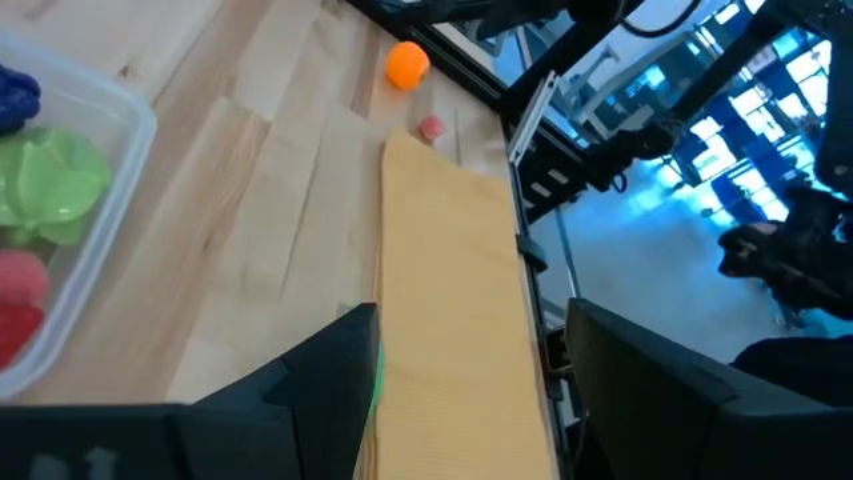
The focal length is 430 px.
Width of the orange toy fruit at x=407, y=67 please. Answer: roughly 4.8 cm
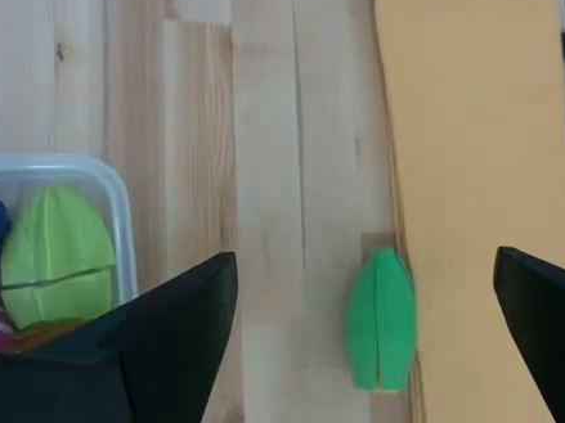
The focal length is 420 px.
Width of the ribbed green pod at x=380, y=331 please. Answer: roughly 4.3 cm
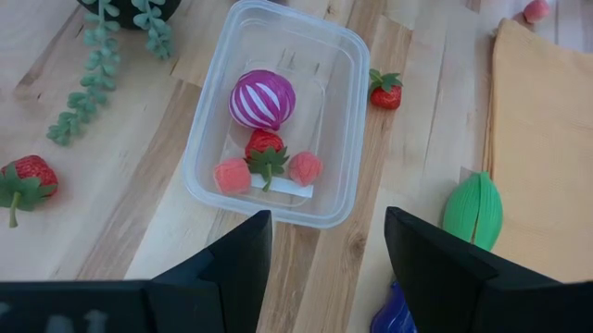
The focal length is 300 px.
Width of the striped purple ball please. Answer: roughly 4.9 cm
